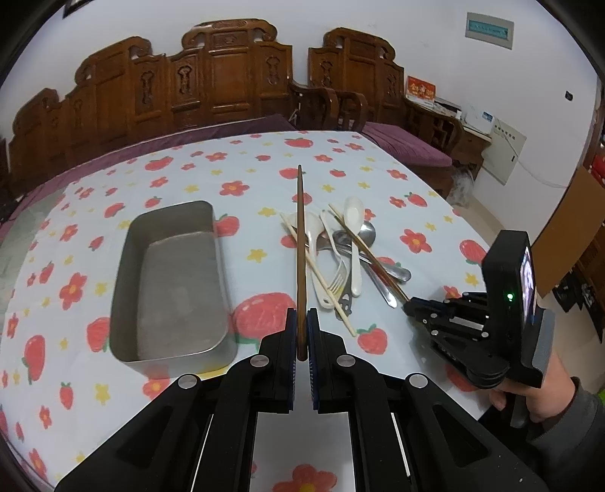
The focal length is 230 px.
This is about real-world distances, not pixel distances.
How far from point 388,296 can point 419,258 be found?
100mm

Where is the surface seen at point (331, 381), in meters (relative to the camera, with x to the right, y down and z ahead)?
(0.010, 0.043, 0.073)

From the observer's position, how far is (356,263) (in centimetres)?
28.6

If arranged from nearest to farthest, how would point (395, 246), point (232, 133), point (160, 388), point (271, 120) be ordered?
point (160, 388) < point (395, 246) < point (232, 133) < point (271, 120)

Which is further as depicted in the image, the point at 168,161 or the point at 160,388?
the point at 168,161

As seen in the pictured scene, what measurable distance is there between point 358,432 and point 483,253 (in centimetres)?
45.5

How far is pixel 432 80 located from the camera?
1.176 m

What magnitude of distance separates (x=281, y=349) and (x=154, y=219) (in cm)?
28.5

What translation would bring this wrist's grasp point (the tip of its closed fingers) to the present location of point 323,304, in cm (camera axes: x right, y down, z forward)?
(2.4, 1.8, 12.8)

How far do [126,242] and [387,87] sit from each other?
1669 mm

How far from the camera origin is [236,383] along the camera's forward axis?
66mm

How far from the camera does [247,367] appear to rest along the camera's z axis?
0.075 m

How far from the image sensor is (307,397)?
0.189m

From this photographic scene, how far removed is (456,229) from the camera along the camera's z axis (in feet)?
1.282

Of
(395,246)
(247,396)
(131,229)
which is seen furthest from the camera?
(395,246)

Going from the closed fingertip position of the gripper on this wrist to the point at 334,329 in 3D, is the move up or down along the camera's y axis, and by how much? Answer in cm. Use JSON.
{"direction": "down", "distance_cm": 4.3}

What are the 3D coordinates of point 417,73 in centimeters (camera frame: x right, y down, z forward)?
(83.9, -133.4, 113.4)

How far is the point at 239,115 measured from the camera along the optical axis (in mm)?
1060

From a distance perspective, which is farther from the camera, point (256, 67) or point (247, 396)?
point (256, 67)

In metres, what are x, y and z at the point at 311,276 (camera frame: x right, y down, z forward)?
(0.011, 0.023, 0.286)

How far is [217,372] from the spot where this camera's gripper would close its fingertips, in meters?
0.130

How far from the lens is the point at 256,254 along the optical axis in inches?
11.89

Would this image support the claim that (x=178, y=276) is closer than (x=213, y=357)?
No

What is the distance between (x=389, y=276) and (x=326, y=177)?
10.48 inches

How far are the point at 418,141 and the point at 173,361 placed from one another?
1398mm

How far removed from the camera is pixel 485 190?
1308 mm

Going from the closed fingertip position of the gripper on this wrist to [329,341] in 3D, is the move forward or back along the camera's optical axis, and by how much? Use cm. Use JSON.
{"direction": "back", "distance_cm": 3.6}
